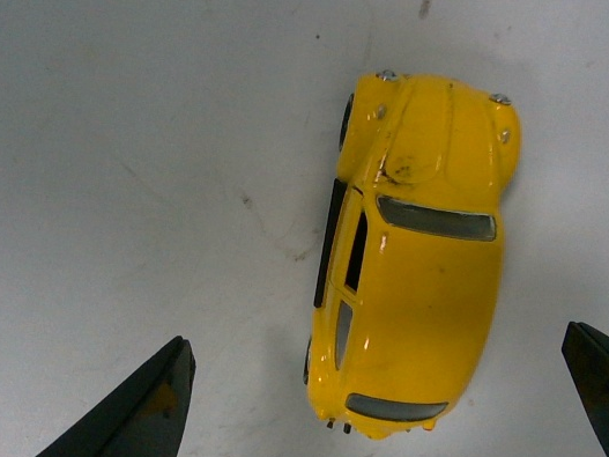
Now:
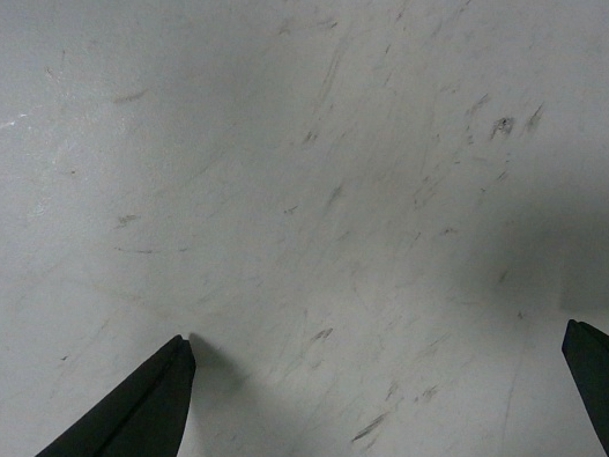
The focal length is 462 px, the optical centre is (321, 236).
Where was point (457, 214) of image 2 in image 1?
out of view
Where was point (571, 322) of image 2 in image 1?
on the gripper
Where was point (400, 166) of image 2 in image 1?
out of view
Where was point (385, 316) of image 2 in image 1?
out of view
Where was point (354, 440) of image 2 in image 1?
out of view
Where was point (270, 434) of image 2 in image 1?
out of view
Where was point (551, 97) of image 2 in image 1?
out of view
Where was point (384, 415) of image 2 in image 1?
out of view
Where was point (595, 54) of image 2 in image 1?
out of view
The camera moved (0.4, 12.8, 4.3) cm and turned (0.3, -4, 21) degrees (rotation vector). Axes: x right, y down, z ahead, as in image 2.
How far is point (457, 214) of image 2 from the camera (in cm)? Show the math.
Same point in image 1: out of view, so can't triangulate
Estimated depth ≈ 10.4 cm
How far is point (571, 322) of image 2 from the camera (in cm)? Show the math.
Same point in image 1: it moves with the camera, so can't triangulate
Estimated depth ≈ 9.9 cm
